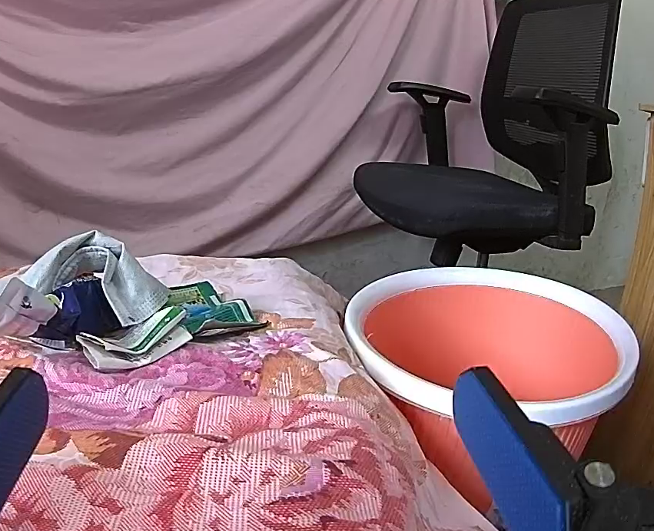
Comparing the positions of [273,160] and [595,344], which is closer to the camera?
[595,344]

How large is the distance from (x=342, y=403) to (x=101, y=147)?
3.403ft

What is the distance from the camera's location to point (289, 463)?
19.3 cm

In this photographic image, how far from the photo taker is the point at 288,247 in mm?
1308

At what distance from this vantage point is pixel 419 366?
0.51 meters

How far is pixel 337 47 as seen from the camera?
1.14m

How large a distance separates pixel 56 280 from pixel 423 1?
1.22 m

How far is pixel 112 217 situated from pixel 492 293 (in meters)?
0.94

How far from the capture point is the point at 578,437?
31.2cm

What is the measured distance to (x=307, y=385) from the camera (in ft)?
0.89

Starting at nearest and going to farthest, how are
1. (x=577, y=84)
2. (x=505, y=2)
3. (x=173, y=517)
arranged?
1. (x=173, y=517)
2. (x=577, y=84)
3. (x=505, y=2)

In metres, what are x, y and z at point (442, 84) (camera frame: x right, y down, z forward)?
(0.334, -0.493, 1.220)

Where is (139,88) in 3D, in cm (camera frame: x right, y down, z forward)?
(-44.2, -42.9, 101.9)

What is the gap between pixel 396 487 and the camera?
20.0cm

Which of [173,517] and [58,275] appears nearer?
[173,517]

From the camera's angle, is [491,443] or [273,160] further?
[273,160]

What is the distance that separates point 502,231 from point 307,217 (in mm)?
591

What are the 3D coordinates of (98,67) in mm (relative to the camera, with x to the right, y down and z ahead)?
(-543, -485, 983)

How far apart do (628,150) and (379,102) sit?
3.721 ft

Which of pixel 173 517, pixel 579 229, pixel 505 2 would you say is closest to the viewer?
pixel 173 517

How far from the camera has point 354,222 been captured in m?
1.28

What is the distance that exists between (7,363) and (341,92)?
108.3 cm

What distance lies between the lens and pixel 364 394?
284mm
